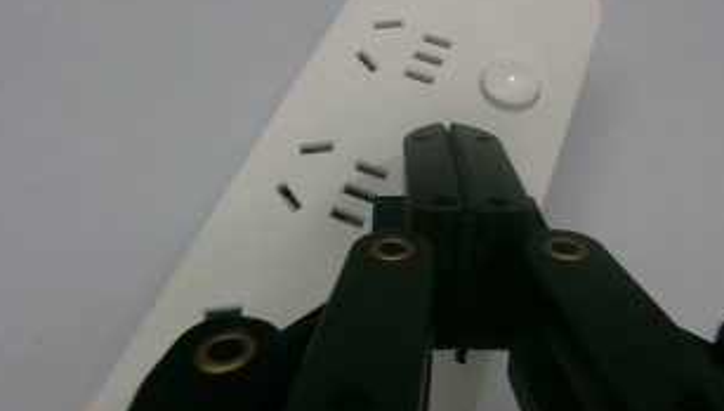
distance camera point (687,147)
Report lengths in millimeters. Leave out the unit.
152
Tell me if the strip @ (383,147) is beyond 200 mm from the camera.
No.
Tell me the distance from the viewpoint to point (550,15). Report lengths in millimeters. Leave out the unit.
137
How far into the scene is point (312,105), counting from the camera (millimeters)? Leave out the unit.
131
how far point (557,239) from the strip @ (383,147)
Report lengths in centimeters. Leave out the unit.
6
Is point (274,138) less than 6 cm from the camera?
No.
